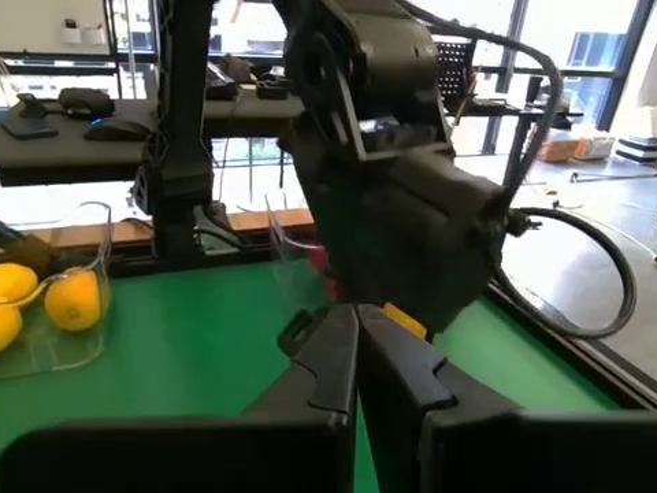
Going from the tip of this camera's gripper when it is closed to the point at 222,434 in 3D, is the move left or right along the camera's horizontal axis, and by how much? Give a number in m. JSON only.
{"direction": "left", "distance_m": 0.017}

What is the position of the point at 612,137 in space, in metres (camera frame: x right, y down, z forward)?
(3.178, -1.218, 4.929)

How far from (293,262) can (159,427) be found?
1.529 feet

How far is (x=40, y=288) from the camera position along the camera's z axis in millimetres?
375

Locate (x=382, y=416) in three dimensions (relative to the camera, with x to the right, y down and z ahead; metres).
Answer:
(0.010, 0.030, 0.078)

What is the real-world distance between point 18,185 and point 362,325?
0.896 meters

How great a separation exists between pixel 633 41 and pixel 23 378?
238.89 inches

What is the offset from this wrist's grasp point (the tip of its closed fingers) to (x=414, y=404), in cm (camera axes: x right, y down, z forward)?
(0.3, 0.4, -4.8)

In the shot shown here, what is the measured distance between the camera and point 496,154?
14.701 ft

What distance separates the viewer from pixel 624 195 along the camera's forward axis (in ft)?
12.890

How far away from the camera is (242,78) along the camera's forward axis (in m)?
1.088

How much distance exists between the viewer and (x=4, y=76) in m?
2.527

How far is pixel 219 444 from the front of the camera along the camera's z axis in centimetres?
3.4

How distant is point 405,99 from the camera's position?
24.9cm

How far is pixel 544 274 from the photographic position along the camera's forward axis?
2528mm

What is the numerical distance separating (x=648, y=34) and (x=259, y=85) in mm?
5420

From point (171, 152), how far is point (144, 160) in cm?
5.4

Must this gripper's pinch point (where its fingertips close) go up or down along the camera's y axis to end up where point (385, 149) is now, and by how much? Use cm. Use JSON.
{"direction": "up", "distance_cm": 7.0}

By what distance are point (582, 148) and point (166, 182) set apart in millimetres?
5275

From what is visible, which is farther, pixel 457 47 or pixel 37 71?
pixel 37 71

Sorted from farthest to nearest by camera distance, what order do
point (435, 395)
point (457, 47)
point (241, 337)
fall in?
point (457, 47)
point (241, 337)
point (435, 395)

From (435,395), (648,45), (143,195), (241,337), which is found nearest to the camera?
(435,395)

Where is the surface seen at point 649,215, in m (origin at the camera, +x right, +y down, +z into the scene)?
(2.557, -0.245, 3.511)

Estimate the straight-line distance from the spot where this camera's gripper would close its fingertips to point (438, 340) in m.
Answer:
0.401

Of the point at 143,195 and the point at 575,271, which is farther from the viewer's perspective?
the point at 575,271

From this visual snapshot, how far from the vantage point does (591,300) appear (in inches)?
90.48

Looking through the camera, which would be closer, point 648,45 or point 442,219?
point 442,219
